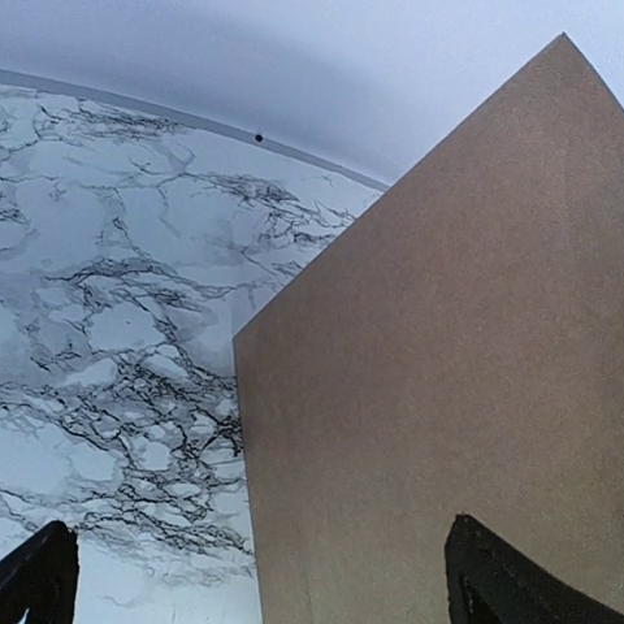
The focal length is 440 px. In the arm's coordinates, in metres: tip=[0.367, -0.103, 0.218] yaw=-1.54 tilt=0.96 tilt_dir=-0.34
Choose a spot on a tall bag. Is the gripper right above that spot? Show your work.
Tall bag: at (456, 391)
Spot straight below the gripper: (117, 521)
Error right in the picture ≈ 0.092 m
Error up in the picture ≈ 0.050 m
Picture right, in the arm's axes = (cos(yaw), sin(yaw)) = (cos(-1.54), sin(-1.54)) = (0.031, -1.000)
Picture up, in the arm's axes = (-sin(yaw), cos(yaw)) = (1.000, 0.031)
Move = error right × picture right + error up × picture up = 0.092 × (0.031, -1.000) + 0.050 × (1.000, 0.031) = (0.053, -0.090) m
New position = tip + move = (0.367, -0.103) + (0.053, -0.090) = (0.420, -0.193) m
Distance to move = √(0.053² + (-0.090)²) = 0.104 m
Lined up (within 0.02 m)? 0.104 ≥ 0.02, so no
